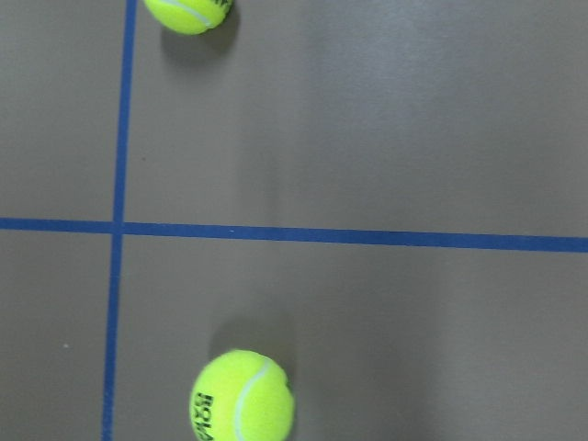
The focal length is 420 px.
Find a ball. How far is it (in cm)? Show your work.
Location: (242, 400)
Opposite edges: (190, 395), (291, 395)
Size in pixels = 291 - 190 = 101 px
True size ≈ 6.6 cm
Depth = focal length · true size / size in pixels = 420 · 6.6 / 101 = 27.4 cm
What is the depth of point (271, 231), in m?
0.330
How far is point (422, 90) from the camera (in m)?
0.312
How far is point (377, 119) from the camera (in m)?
0.318
